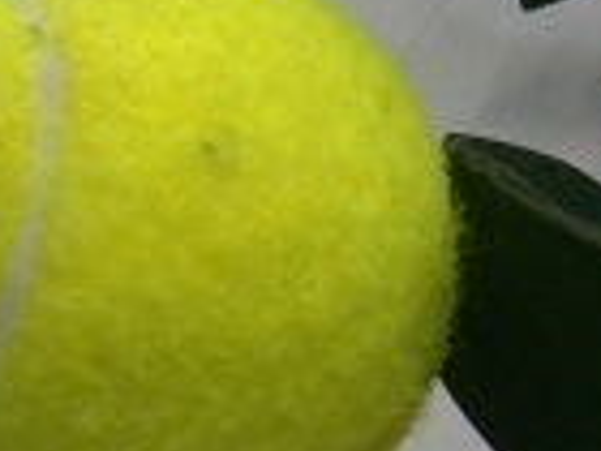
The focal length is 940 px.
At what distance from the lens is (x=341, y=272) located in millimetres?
69

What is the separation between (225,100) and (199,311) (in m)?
0.015

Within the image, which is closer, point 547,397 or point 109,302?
point 109,302

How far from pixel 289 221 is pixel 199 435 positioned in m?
0.016

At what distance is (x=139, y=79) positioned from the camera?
6.6cm

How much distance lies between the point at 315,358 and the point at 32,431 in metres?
0.021

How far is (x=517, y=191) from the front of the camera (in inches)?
3.92

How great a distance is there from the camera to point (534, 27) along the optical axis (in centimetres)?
44.2

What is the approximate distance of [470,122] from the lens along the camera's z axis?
1.235ft

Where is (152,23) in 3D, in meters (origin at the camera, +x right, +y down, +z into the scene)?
(-0.011, -0.015, 0.069)

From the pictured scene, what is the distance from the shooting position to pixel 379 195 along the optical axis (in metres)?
0.074

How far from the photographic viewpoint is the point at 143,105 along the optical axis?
0.065 m

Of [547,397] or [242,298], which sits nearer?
[242,298]

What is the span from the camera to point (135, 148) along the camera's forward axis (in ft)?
0.209

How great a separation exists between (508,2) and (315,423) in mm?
408

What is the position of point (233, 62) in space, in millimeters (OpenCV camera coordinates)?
(-5, -12, 70)

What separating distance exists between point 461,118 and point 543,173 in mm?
276

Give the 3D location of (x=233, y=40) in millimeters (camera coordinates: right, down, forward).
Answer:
(-5, -14, 71)

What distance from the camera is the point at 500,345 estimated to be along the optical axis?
10.1 cm
